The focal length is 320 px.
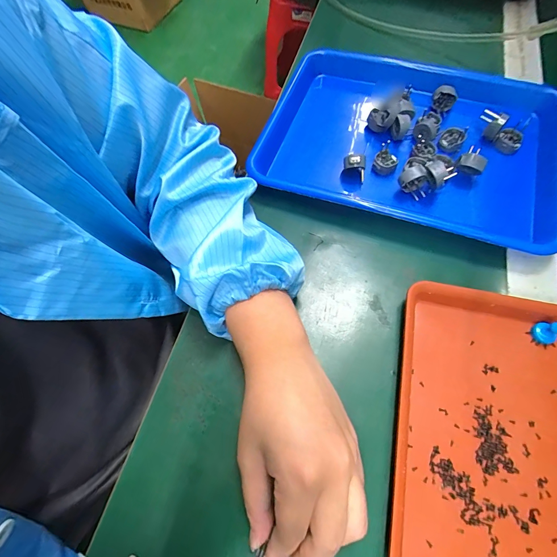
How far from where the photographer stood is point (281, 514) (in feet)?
0.64

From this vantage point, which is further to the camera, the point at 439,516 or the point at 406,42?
the point at 406,42

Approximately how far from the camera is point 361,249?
1.109ft

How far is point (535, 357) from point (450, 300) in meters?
0.09

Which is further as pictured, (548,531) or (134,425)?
(134,425)

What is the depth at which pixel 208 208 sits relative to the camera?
0.923 feet

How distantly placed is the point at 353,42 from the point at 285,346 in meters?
0.63

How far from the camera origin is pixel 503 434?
0.842 ft

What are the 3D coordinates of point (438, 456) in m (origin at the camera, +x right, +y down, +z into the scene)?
(0.126, 0.140, 0.250)

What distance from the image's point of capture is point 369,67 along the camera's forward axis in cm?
44.8

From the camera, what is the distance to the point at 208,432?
267 mm

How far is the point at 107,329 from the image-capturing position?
288 millimetres

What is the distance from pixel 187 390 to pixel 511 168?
0.43 metres

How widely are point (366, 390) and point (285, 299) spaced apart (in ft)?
0.35

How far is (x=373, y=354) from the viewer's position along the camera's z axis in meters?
0.29

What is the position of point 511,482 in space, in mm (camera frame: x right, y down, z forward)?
(177, 155, 242)

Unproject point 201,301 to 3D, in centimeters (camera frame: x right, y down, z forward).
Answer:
(-5.9, 1.8, 24.4)

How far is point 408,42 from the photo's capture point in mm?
529

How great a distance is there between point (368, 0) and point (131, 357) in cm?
73.7

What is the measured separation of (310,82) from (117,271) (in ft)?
1.36

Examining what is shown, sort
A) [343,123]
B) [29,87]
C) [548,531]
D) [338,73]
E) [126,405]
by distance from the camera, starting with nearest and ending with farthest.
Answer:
[29,87]
[548,531]
[126,405]
[338,73]
[343,123]

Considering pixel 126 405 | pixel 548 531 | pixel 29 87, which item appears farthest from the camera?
pixel 126 405

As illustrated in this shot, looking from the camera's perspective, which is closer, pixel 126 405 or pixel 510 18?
pixel 126 405
